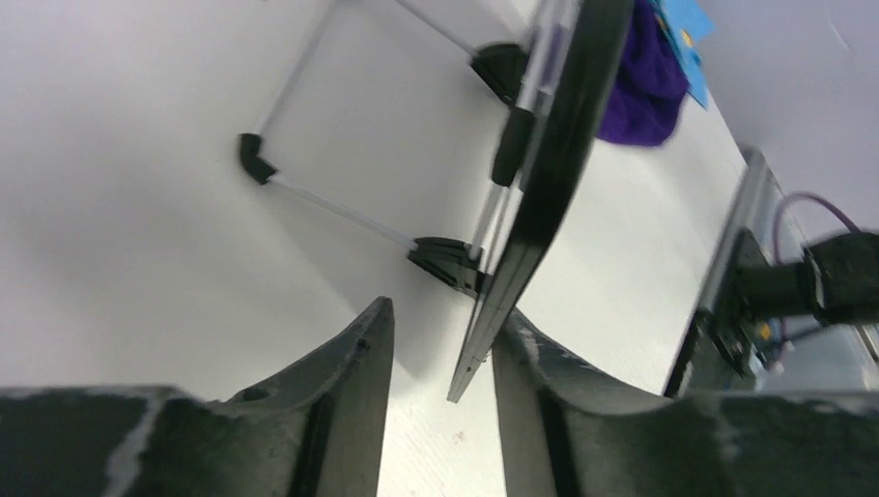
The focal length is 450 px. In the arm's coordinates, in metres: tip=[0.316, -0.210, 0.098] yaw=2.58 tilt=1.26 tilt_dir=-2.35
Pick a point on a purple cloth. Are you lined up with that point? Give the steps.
Purple cloth: pixel (651, 85)
Going straight down, the gripper lands at: (339, 335)
Offset right in the picture ≈ 0.288 m
Offset up in the picture ≈ 0.256 m
Picture right, in the arm's axes = (cos(yaw), sin(yaw)) = (cos(2.58), sin(2.58)) = (-0.846, 0.533)
Picture up, in the arm's axes = (-sin(yaw), cos(yaw)) = (-0.533, -0.846)
Move = offset right × picture right + offset up × picture up = 0.288 × (-0.846, 0.533) + 0.256 × (-0.533, -0.846) = (-0.380, -0.063) m
Goal = tip + move = (0.316, -0.210) + (-0.380, -0.063) = (-0.064, -0.273) m
Length of the move = √((-0.380)² + (-0.063)²) = 0.385 m
Lined up (within 0.02 m)? 0.385 ≥ 0.02, so no
